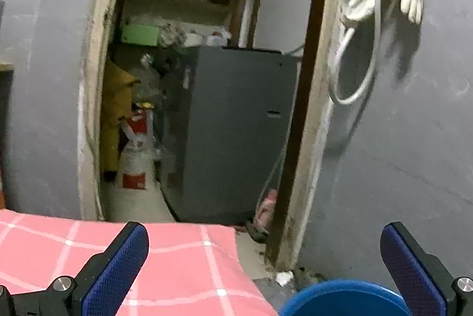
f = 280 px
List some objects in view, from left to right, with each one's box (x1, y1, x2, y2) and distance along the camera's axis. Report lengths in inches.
- white plastic bag: [116, 109, 154, 190]; 60.3 in
- green box: [121, 24, 160, 46]; 61.2 in
- white plastic bag: [129, 54, 162, 106]; 62.5 in
- gray refrigerator: [159, 46, 299, 225]; 45.5 in
- white plastic bag: [159, 23, 184, 47]; 66.8 in

